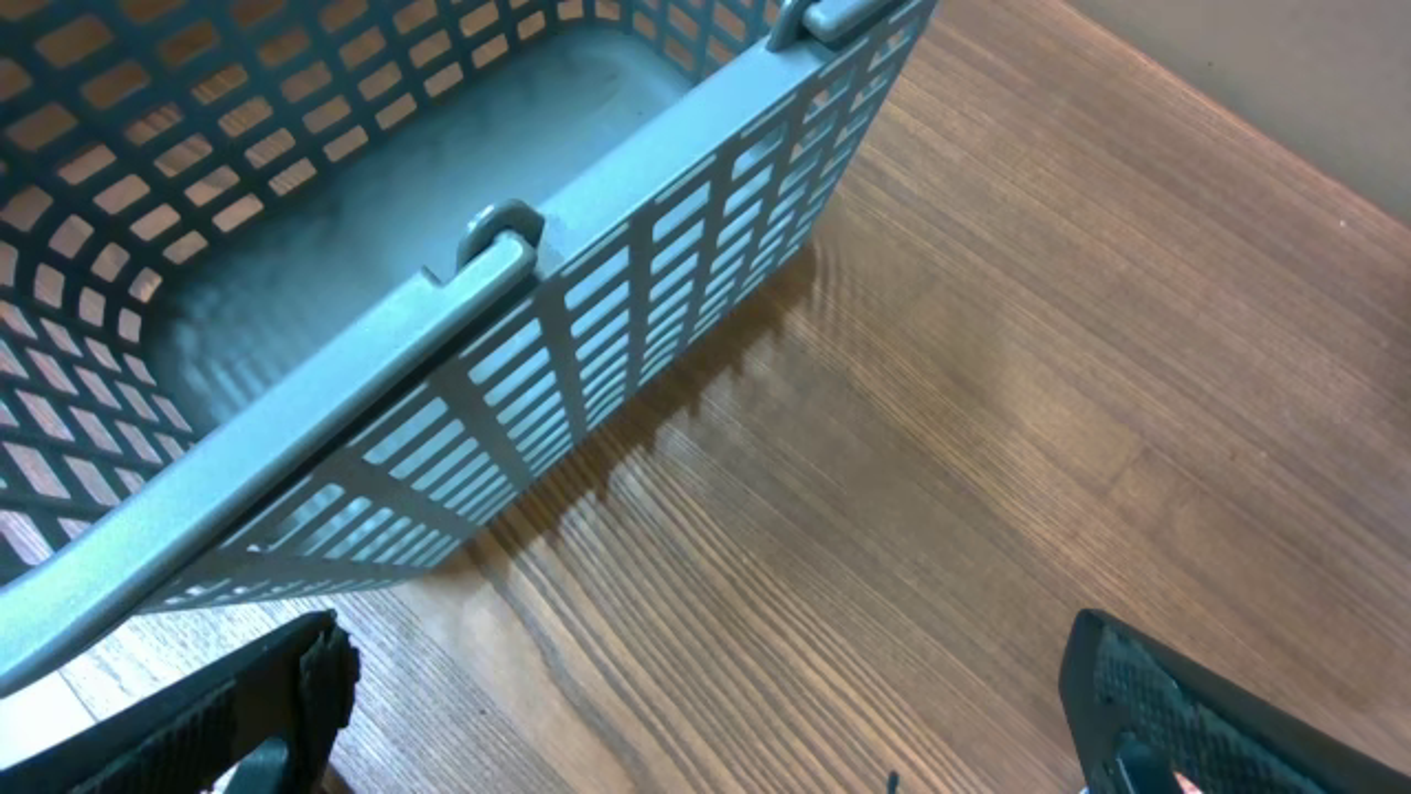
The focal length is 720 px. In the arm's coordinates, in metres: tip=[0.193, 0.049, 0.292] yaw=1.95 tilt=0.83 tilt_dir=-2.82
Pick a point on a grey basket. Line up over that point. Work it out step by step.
Grey basket: at (316, 360)
Where the gripper would land: (665, 669)
Gap right in the picture ≈ -0.074 m
Gap up in the picture ≈ 0.053 m
Picture right, in the arm's axes = (cos(yaw), sin(yaw)) = (cos(1.95), sin(1.95)) = (-0.370, 0.929)
Picture up, in the arm's axes = (-sin(yaw), cos(yaw)) = (-0.929, -0.370)
Move = gap right × picture right + gap up × picture up = -0.074 × (-0.370, 0.929) + 0.053 × (-0.929, -0.370) = (-0.022, -0.088) m
New position = tip + move = (0.193, 0.049) + (-0.022, -0.088) = (0.171, -0.039) m
Distance to move = √((-0.022)² + (-0.088)²) = 0.091 m
Lined up before moving (within 0.02 m)? 0.091 ≥ 0.02, so no
